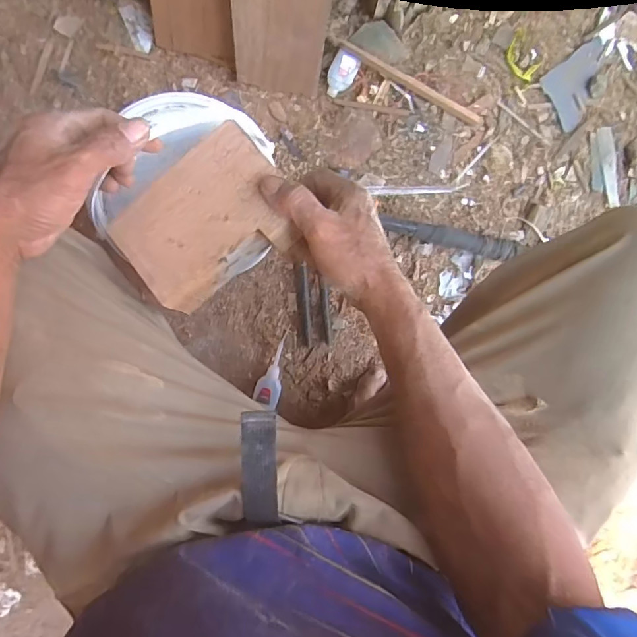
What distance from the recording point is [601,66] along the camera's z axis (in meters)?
0.64

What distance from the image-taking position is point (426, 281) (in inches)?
26.29

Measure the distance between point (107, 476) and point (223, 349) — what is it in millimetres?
313

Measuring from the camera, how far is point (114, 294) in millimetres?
386

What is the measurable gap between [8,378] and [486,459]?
13.01 inches

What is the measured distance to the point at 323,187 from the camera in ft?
1.33

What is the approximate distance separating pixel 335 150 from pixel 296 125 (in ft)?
0.21

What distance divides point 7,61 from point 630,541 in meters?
1.13

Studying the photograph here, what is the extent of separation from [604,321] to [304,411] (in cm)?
42.7

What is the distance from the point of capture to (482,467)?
0.30 m

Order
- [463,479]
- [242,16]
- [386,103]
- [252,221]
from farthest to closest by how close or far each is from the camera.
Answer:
[386,103], [242,16], [252,221], [463,479]

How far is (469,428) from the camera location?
312 millimetres

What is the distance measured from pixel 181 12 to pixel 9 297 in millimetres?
417

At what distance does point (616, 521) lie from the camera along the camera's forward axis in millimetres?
697

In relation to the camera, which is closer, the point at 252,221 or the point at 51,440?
the point at 51,440

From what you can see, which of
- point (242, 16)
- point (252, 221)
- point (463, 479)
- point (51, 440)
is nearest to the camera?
point (463, 479)

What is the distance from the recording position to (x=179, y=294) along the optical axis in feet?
1.29

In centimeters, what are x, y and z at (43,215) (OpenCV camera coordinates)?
(-18.4, -6.9, 31.1)

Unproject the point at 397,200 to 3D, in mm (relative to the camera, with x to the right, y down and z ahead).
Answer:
(112, -167, 651)

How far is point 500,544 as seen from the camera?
28.1 centimetres

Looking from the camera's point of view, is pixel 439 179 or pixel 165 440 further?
pixel 439 179

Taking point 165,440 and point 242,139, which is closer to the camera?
point 165,440

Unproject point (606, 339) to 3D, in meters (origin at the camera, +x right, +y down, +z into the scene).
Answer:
(0.201, 0.015, 0.323)
